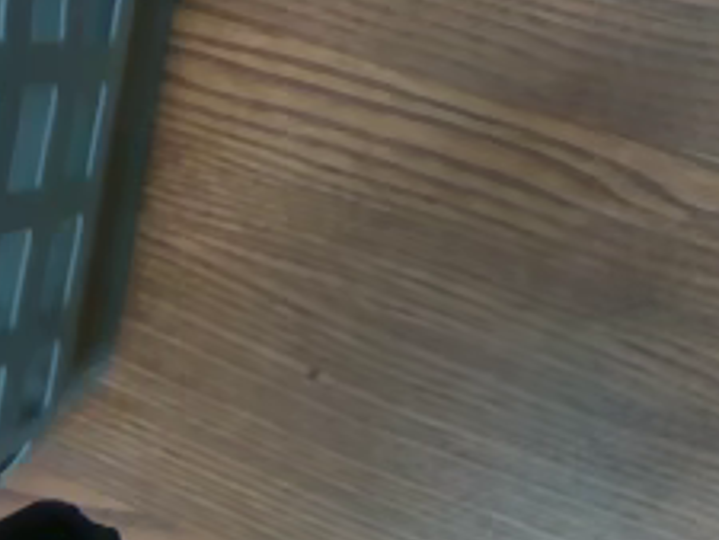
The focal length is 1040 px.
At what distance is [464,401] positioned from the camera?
0.32m

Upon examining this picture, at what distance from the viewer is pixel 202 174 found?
33.8cm

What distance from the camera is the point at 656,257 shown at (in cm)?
28.4

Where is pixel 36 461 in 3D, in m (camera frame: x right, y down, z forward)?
(-0.103, 0.063, 0.383)

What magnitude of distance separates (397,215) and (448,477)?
8.1 centimetres

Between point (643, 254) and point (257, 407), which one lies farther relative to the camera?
point (257, 407)

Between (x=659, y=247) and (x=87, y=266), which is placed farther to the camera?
(x=87, y=266)

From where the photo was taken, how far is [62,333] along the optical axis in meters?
0.31

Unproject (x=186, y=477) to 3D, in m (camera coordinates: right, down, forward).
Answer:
(-0.053, 0.066, 0.360)

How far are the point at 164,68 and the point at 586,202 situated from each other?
0.14 metres

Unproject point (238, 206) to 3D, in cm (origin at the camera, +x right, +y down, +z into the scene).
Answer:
(-3.5, -2.0, 33.5)

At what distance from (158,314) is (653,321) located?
159 mm

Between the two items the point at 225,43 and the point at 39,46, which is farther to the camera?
the point at 225,43

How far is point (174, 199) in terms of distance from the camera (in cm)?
34.4

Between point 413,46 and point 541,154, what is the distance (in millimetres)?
49

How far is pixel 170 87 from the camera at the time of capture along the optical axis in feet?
1.11

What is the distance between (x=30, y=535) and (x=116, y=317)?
0.875ft

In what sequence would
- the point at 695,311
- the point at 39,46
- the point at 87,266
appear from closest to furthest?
the point at 39,46 < the point at 695,311 < the point at 87,266

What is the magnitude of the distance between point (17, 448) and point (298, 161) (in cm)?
10.9

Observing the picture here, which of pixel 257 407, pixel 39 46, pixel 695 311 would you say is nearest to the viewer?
pixel 39 46

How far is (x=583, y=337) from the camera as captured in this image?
29.7 cm

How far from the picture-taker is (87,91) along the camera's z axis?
0.930 feet

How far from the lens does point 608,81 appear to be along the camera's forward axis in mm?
281
